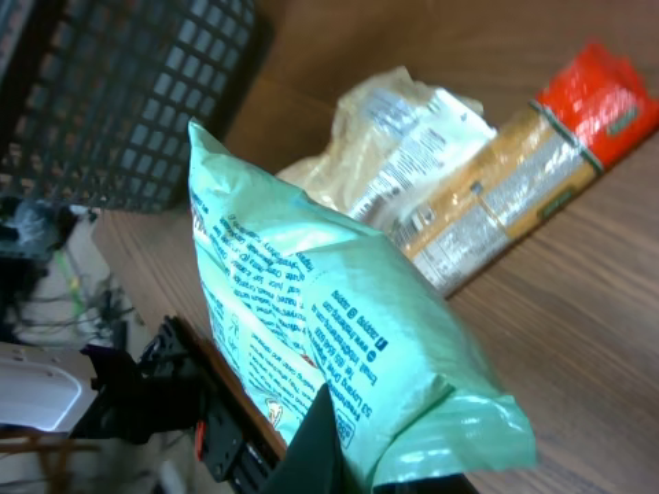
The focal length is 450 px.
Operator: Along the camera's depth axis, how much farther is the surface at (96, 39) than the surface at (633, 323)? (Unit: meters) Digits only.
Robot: 0.211
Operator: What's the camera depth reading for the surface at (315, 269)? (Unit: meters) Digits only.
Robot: 0.093
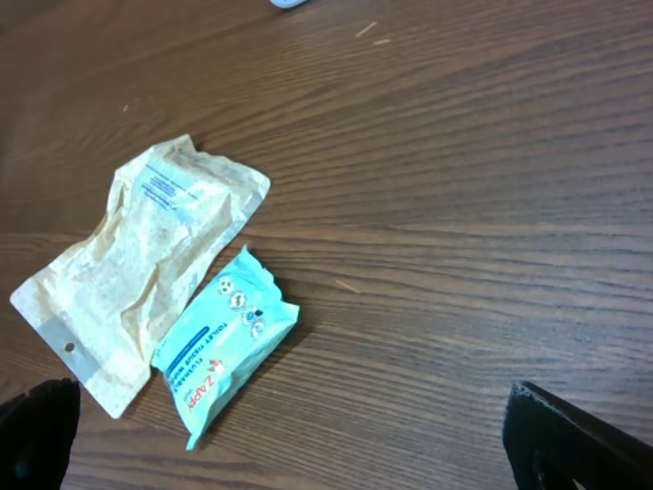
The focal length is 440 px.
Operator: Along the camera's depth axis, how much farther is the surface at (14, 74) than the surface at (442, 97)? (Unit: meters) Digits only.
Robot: 0.354
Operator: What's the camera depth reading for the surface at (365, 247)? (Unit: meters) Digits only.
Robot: 0.301
